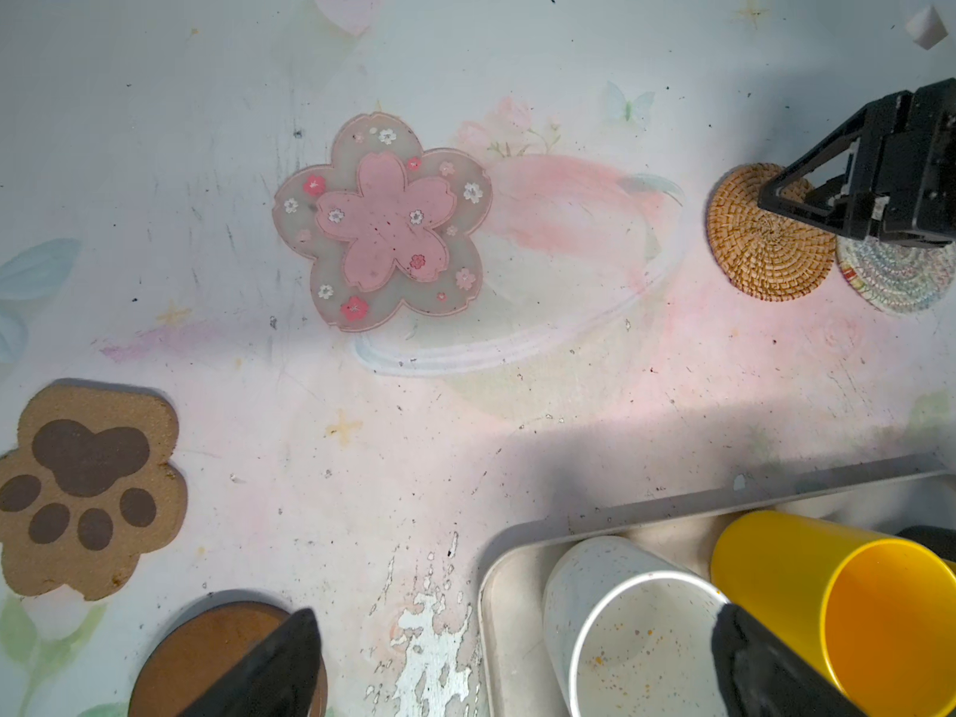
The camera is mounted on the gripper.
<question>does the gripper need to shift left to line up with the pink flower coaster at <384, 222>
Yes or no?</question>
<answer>Yes.</answer>
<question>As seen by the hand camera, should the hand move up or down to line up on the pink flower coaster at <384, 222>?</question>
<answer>In the gripper's camera frame, the direction toward the pink flower coaster at <384, 222> is up.</answer>
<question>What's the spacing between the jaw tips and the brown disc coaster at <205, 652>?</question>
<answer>The gap from the gripper tips to the brown disc coaster at <205, 652> is around 26.7 cm.</answer>
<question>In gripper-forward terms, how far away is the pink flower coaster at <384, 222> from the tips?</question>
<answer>The forward offset of the pink flower coaster at <384, 222> from the gripper's fingertips along the gripper's pointing direction is 24.8 cm.</answer>
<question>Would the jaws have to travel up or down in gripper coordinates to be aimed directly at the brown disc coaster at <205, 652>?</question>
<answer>In the end effector's frame, pointing straight at the brown disc coaster at <205, 652> requires the gripper to move down.</answer>
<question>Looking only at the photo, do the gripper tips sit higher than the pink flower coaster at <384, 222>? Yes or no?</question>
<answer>No.</answer>
